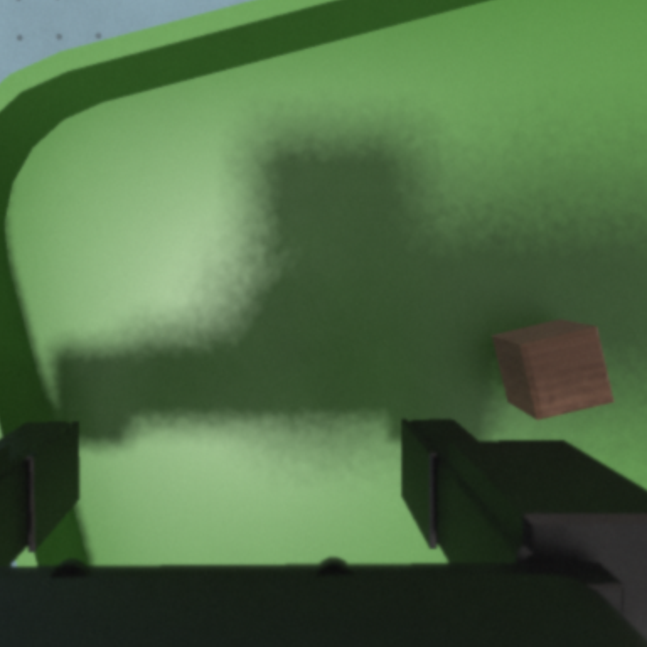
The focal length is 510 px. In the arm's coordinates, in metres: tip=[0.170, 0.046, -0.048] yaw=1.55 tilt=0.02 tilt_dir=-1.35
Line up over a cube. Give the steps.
Cube: pixel (553, 368)
Going straight down, the gripper lands at: (249, 421)
Gap right in the image ≈ 0.086 m
Gap up in the image ≈ 0.021 m
Image right, in the arm's axes = (cos(yaw), sin(yaw)) = (cos(1.55), sin(1.55)) = (0.021, 1.000)
Image up, in the arm's axes = (-sin(yaw), cos(yaw)) = (-1.000, 0.021)
Move = gap right · image right + gap up · image up = 0.086 · (0.021, 1.000) + 0.021 · (-1.000, 0.021) = (-0.019, 0.086) m
New position = tip + move = (0.170, 0.046) + (-0.019, 0.086) = (0.151, 0.132) m
Length of the move = √((-0.019)² + 0.086²) = 0.088 m
Lined up to begin with (within 0.02 m)? 0.088 ≥ 0.02, so no
